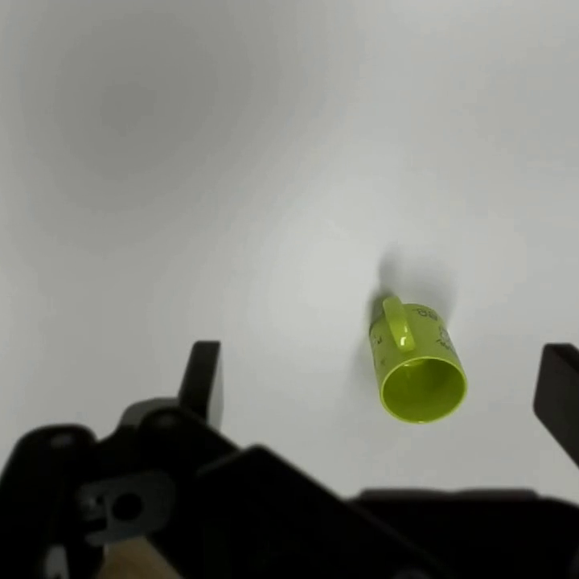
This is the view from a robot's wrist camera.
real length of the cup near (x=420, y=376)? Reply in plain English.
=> Along its longest axis, the cup near (x=420, y=376) measures 12.3 cm.
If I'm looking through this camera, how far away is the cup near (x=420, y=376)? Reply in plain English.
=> From the viewpoint of this photo, the cup near (x=420, y=376) is 64.3 cm away.
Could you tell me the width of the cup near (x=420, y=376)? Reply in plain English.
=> The real width of the cup near (x=420, y=376) is roughly 7.9 cm.
